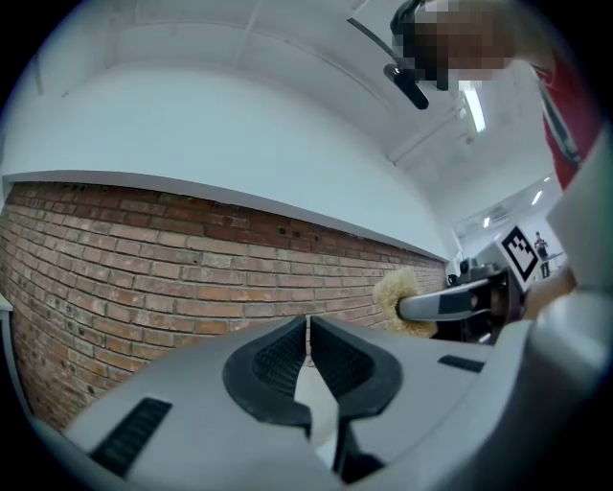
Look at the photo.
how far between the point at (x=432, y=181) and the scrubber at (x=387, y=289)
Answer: 391.7 centimetres.
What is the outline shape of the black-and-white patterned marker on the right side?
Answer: A square, seen tilted
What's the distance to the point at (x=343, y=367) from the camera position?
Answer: 6.6 centimetres.
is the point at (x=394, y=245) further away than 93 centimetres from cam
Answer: Yep.
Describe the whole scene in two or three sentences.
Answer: A fisheye view shows an indoor room with a wall that is brick below and plain white above, under a white ceiling. A dark gripper is in the foreground over a pale grey surface, and a tan, fuzzy item is held at the end of a grey and black arm on the right. A person wearing red is partly visible at the upper right, with their face blurred out.
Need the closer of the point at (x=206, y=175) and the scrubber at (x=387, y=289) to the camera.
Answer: The scrubber at (x=387, y=289).
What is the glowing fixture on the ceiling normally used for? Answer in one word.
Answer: Lighting
